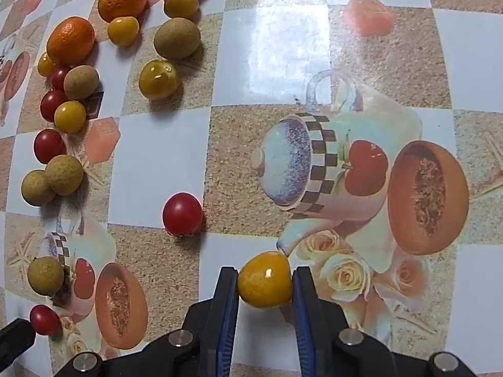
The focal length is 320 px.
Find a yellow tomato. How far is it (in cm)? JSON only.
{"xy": [265, 278], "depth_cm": 10.6}
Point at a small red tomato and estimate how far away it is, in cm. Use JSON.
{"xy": [45, 319], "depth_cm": 16.4}
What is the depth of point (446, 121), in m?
0.13
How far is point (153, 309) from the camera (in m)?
0.16
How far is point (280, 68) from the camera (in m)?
0.16
